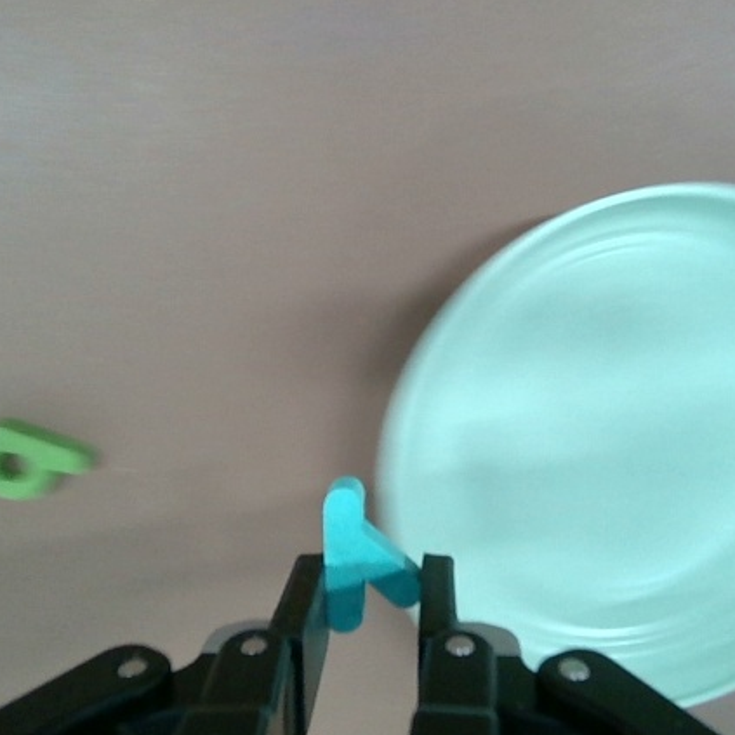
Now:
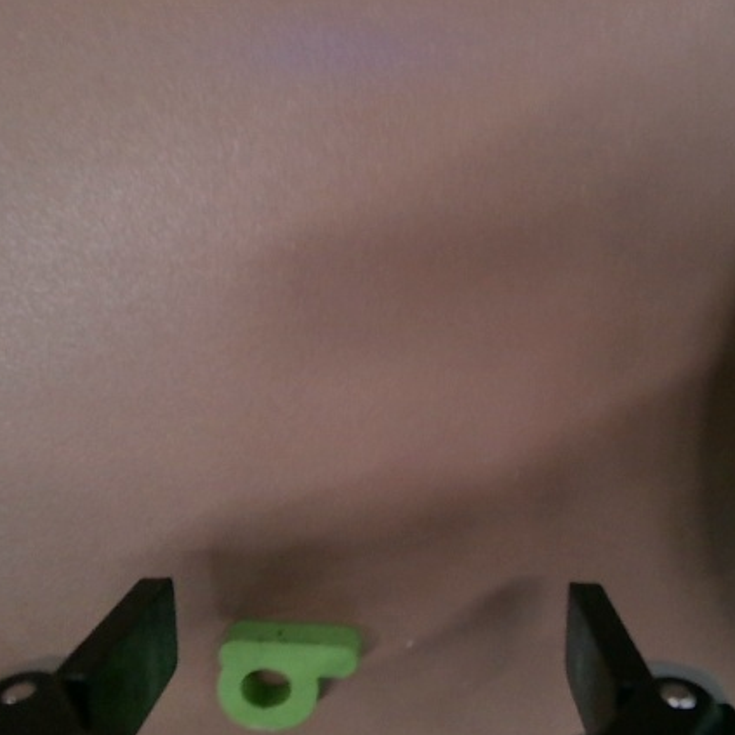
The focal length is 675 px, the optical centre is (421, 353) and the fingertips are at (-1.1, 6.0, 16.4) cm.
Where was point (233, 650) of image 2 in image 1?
out of view
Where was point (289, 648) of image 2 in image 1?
[36, 443]
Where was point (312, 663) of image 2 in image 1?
[50, 458]
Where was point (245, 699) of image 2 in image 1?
out of view
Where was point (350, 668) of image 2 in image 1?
[80, 470]
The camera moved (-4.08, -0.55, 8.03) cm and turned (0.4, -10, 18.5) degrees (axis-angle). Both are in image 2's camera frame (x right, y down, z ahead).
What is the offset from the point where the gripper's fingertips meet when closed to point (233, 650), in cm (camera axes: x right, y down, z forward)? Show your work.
Match in image 1: out of view, so can't triangulate
Depth ~ 15.6 cm
Right of the camera = (x - centre x) * depth / focal length = (233 - 421) * 15.6 / 675 = -4.3 cm
Down from the camera = (y - centre y) * depth / focal length = (650 - 353) * 15.6 / 675 = 6.9 cm
Offset = (right, down, depth) - fingertips = (-4.3, 6.9, 15.6) - (-1.1, 6.0, 16.4) = (-3.2, 0.9, -0.8) cm
Would the fingertips close on that exact spot? maybe
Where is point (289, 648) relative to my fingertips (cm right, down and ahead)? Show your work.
Match in image 1: (36, 443)
Lens distortion: small
With the camera's turn undone = (36, 443) rotated by (-0.4, 10, -18.5) degrees = (221, 532)
Parallax in y = 532 - 648 = -116 px
Pixels from centre = 532 - 353 = 179 px
Depth = (focal length * move down - pixels from centre * move ahead) / parallax = (675 * (-0.55) - 179 * 8.03) / (-116) = (-371.25 - 1437.37) / (-116) = -1808.62 / (-116) = 15.6 cm
Right of the camera = (x - centre x) * depth / focal length = (289 - 421) * 15.6 / 675 = -3.1 cm
Down from the camera = (y - centre y) * depth / focal length = (648 - 353) * 15.6 / 675 = 6.8 cm
Offset = (right, down, depth) - fingertips = (-3.1, 6.8, 15.6) - (-1.1, 6.0, 16.4) = (-2.0, 0.8, -0.8) cm
Would the fingertips close on that exact spot? maybe
